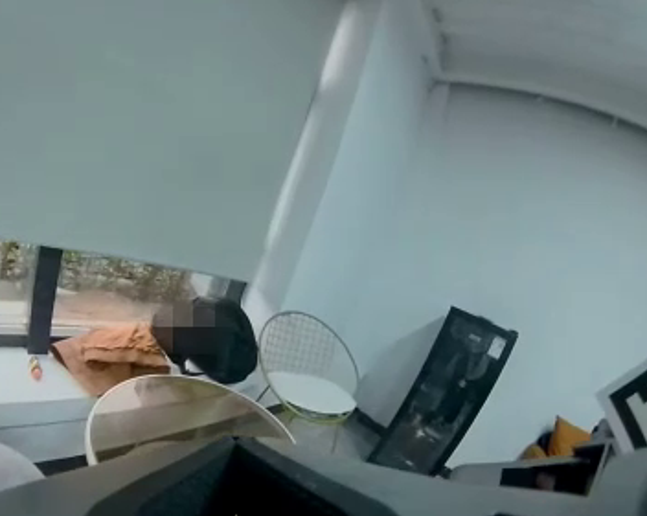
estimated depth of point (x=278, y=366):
120.1 cm.
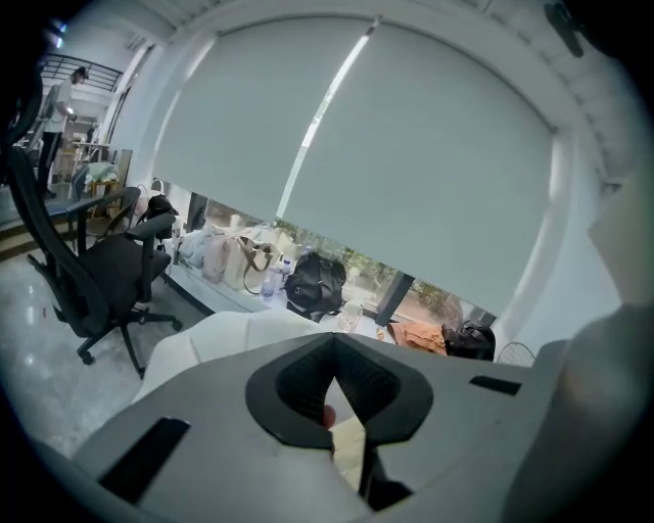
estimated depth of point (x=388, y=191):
70.6 cm.
